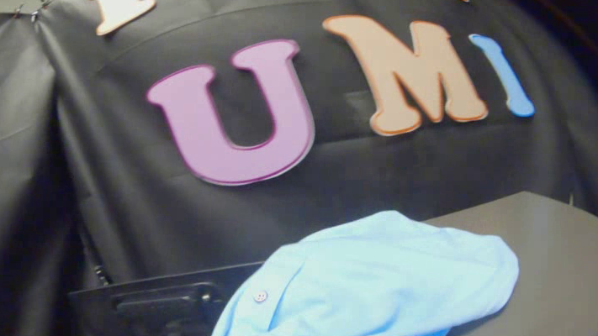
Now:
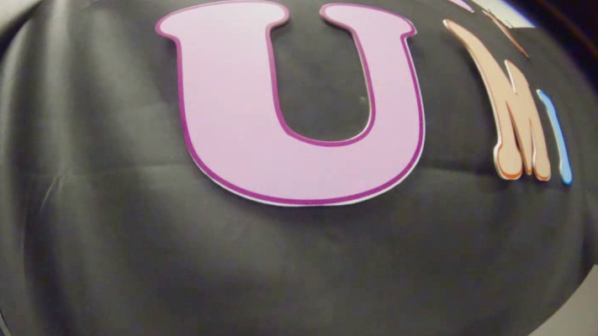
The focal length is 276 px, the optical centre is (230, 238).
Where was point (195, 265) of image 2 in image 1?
[206, 222]
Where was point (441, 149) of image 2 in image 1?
[334, 127]
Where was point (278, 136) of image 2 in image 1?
[228, 150]
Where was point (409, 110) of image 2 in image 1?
[300, 111]
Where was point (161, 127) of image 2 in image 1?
[171, 157]
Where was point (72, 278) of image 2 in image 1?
[146, 241]
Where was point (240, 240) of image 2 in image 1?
[224, 205]
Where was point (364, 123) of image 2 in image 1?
[272, 129]
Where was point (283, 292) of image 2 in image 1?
[253, 229]
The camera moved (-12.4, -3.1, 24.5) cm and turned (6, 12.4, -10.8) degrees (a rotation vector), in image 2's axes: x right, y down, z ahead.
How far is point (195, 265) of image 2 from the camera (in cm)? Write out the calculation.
In image 1: (206, 222)
Lens distortion: small
With the camera's turn undone = (206, 222) rotated by (-6, -12.4, 10.8) degrees = (145, 241)
Parallax in x = 145 - 195 = -50 px
Pixels from centre = 145 - 230 = -85 px
Depth = (focal length * move right - pixels from centre * move ahead) / parallax = (276 * (-12.4) - (-85) * 24.5) / (-50) = (-3422.4 - (-2082.5)) / (-50) = -1339.9 / (-50) = 26.8 cm
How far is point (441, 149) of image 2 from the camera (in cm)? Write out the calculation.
In image 1: (334, 127)
Lens distortion: too large to triangulate
Estimated depth: about 22.5 cm
